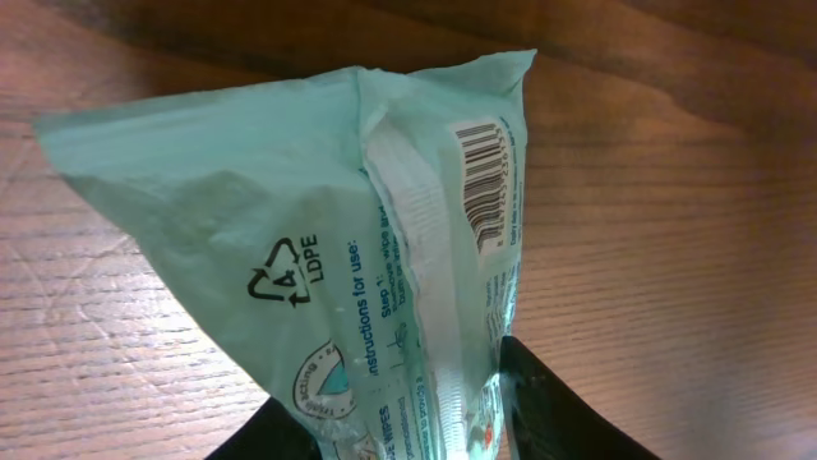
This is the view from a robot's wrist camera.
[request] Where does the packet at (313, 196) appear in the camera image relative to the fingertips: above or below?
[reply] above
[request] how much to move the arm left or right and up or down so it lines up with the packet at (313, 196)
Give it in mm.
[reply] 14 left, 49 up
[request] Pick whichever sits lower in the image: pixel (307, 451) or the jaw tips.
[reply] pixel (307, 451)
